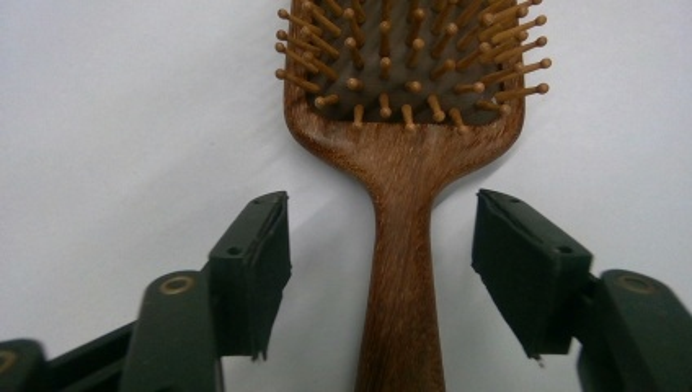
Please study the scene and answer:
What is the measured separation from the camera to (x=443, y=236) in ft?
0.407

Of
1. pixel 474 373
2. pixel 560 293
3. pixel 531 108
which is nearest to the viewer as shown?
pixel 560 293

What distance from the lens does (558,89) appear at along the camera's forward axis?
0.447ft

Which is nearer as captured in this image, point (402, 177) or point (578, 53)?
point (402, 177)

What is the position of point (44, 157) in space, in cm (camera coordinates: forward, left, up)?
(13.1, 11.2, 1.4)

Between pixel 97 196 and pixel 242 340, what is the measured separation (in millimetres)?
94

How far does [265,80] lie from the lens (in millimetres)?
138

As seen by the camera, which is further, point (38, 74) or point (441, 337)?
point (38, 74)

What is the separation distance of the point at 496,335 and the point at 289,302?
0.228ft

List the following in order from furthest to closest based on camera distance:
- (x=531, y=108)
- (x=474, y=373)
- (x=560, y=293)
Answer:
(x=531, y=108)
(x=474, y=373)
(x=560, y=293)

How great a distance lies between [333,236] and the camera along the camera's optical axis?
123 mm

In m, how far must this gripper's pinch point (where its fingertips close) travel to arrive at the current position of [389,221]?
0.004

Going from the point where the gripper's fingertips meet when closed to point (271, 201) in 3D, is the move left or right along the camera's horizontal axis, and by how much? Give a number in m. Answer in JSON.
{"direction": "left", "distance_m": 0.029}

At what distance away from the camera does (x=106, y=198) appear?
0.127m

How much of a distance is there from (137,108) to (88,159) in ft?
0.084

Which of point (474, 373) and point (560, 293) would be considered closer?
point (560, 293)

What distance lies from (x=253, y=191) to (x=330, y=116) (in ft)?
0.126

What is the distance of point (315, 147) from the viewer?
0.393 ft

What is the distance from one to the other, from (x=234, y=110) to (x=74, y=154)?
0.201 feet

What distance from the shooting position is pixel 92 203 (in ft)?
0.415

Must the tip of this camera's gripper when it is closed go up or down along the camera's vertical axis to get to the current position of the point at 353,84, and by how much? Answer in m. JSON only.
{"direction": "up", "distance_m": 0.035}

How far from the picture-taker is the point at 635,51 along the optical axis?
0.140 m

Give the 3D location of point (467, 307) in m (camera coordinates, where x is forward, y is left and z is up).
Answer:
(0.118, -0.040, -0.037)

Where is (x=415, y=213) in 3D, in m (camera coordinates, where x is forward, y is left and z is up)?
(0.115, -0.022, -0.005)

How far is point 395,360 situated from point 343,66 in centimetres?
8.6

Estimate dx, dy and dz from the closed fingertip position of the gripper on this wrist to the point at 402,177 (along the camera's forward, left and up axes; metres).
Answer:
(0.002, -0.009, 0.014)

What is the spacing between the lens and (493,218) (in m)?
0.087
